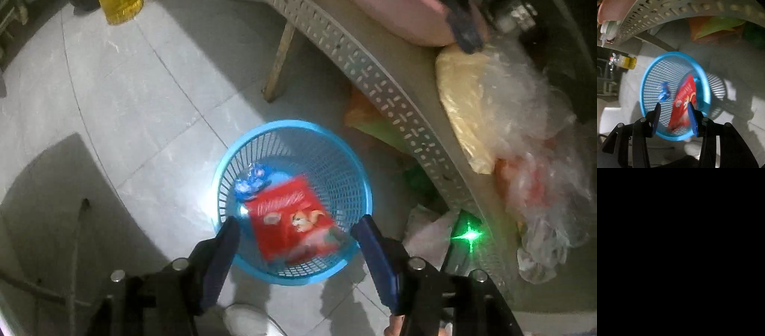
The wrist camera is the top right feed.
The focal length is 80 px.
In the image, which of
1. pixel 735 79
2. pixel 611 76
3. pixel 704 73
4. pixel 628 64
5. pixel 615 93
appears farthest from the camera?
pixel 615 93

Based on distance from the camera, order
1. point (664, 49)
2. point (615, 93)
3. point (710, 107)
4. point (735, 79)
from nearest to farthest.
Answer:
point (735, 79) → point (710, 107) → point (664, 49) → point (615, 93)

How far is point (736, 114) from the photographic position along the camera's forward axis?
25.3cm

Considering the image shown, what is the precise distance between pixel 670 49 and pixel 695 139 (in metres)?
0.52

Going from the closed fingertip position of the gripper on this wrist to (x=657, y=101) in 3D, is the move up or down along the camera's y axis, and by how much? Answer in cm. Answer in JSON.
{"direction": "down", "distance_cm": 3.6}

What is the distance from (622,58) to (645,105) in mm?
805

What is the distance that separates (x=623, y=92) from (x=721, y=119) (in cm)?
131.7

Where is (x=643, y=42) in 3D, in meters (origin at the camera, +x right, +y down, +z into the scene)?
(-0.436, -0.512, 0.789)

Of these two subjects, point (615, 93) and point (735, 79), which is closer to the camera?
point (735, 79)

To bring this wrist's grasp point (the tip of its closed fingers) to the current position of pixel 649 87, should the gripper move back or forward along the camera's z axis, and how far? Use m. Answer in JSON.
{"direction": "forward", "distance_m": 0.169}

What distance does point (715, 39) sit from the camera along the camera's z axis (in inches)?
10.76

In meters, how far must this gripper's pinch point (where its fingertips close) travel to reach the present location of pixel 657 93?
0.22

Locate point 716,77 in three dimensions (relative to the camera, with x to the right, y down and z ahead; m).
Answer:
(0.154, -0.029, 0.325)

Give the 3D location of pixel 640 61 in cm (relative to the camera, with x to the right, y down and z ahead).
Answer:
(-43.8, -25.1, 76.0)

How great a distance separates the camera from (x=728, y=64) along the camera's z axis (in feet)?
0.96

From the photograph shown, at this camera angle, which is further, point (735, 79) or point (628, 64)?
point (628, 64)

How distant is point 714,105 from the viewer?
1.033 ft

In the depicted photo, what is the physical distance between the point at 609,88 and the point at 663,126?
1672mm

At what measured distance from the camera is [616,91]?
127.6 centimetres

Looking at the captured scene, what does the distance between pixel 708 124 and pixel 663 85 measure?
0.951ft

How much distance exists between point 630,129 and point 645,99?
0.763 ft

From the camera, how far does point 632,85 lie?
819mm

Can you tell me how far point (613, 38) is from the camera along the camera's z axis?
0.48 m

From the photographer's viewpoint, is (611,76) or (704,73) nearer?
(704,73)

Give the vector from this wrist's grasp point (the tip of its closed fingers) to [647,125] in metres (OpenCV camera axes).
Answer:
(-0.023, 0.004, -0.060)

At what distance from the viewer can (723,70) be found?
1.004 feet

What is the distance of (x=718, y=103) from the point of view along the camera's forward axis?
30.7cm
